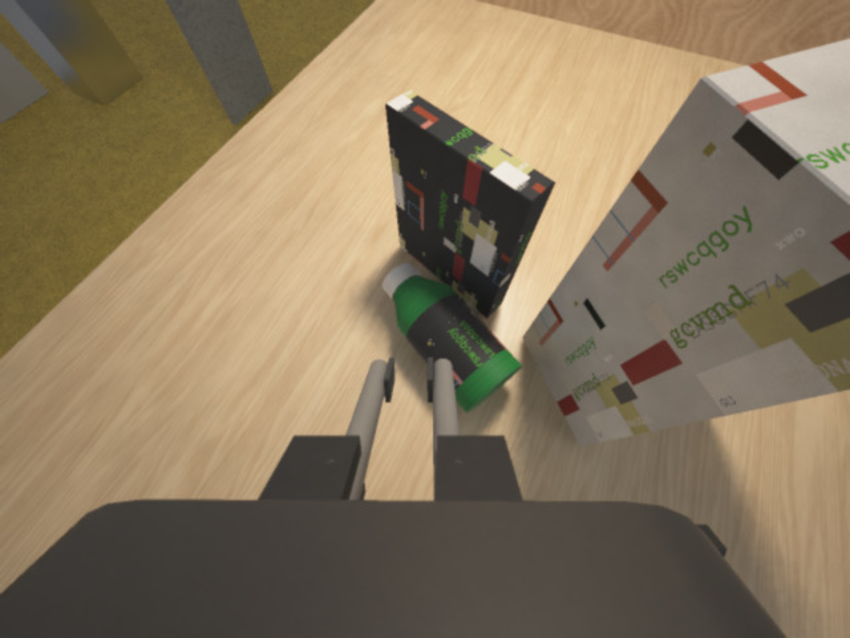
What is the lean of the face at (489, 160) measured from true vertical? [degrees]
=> 90
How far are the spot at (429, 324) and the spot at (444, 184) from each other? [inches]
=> 3.6
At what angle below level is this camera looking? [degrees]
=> 65
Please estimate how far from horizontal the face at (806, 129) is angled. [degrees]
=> 0
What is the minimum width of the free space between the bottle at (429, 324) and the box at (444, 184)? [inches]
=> 0.5
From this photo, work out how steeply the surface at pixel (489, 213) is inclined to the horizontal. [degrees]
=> 90
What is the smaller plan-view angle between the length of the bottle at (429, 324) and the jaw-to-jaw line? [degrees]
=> 52
